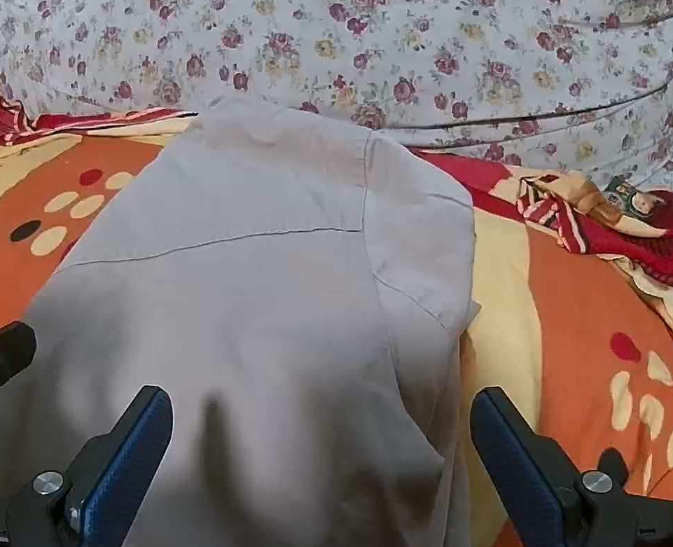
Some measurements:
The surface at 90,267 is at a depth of 20.0 centimetres.
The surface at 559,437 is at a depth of 21.4 centimetres.
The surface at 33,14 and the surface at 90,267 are 65.8 centimetres apart.
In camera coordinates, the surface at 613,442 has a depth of 21.0 centimetres.
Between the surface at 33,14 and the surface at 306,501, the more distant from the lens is the surface at 33,14.
